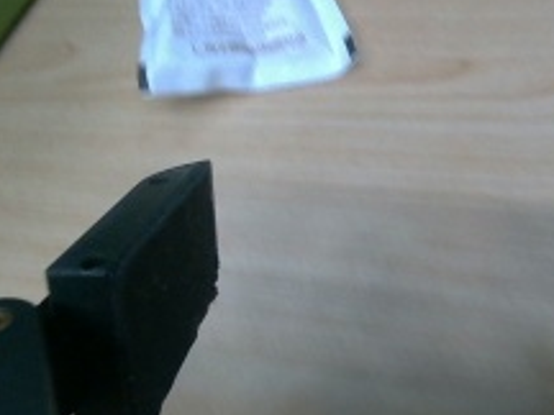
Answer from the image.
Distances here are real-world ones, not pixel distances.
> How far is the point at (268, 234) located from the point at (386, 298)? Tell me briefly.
Just about 35 mm.
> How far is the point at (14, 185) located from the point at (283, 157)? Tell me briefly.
Just about 79 mm.
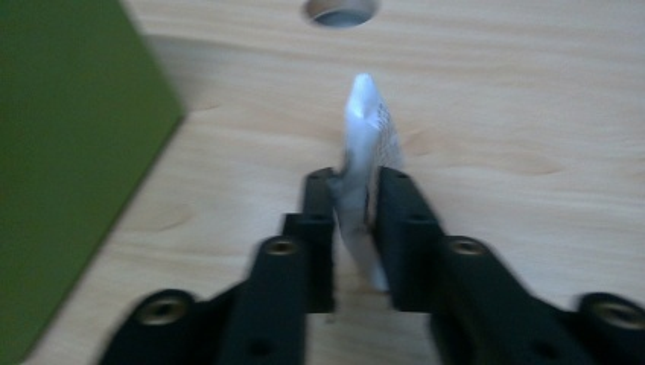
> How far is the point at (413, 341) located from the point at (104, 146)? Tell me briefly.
Just about 134 mm.
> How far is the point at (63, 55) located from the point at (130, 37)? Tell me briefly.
Just about 30 mm.
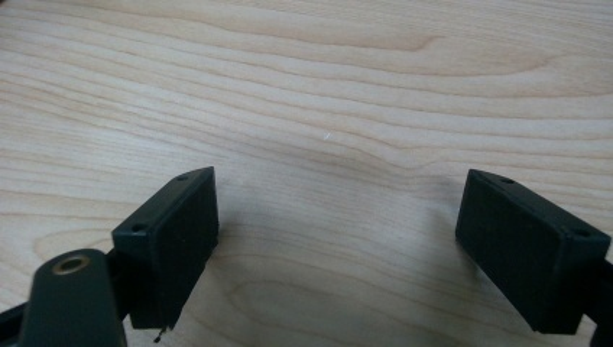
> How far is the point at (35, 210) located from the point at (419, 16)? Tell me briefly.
Just about 180 mm.
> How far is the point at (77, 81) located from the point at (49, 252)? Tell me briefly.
Just about 75 mm.
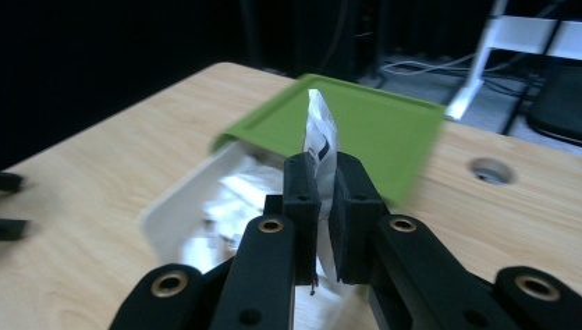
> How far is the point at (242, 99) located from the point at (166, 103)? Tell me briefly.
Just about 139 mm.
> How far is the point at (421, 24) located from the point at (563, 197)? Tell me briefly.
Just about 1806 mm.
